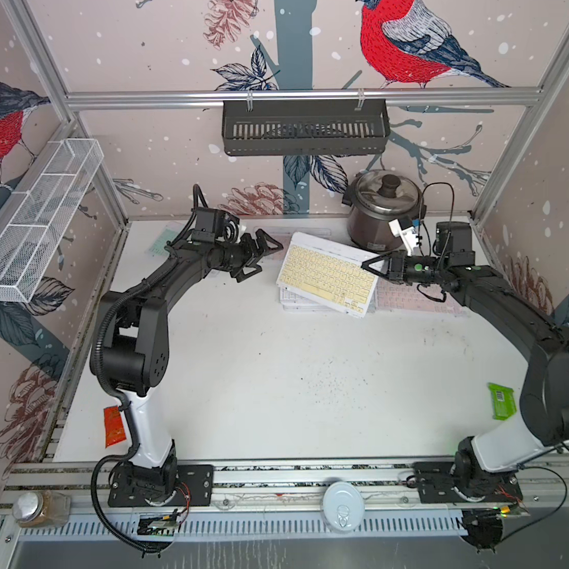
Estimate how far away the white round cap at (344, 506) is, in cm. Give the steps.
Edges: (322, 506), (365, 506)
Real span ≈ 7.7 cm
Span in the image = 365 − 322 = 43 px
Focal length ≈ 370 px
Distance from the camera = focal length × real span ÷ span in the image = 370 × 7.7 ÷ 43 = 66.3 cm
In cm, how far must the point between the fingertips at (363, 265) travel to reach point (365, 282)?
3.9
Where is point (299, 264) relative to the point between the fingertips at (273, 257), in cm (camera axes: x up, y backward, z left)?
-1.8, -0.3, -6.5
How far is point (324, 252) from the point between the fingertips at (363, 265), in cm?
10.4
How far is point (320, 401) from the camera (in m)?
0.857
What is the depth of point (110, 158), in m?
1.089
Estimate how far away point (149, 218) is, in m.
1.265
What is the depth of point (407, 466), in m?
0.779
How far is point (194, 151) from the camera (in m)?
1.096
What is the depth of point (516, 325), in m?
0.540
